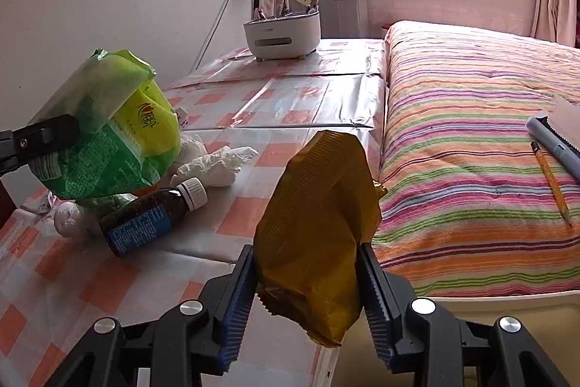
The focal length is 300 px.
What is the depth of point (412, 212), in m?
0.282
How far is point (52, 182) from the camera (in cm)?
12.8
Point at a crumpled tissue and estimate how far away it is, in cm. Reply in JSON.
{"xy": [215, 164], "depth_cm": 30.0}
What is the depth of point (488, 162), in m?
0.299
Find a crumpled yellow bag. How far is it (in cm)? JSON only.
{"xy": [319, 229], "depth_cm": 10.4}
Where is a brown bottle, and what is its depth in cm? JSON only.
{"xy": [152, 217], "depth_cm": 24.9}
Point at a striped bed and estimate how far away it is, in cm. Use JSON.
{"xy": [525, 137], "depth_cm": 32.7}
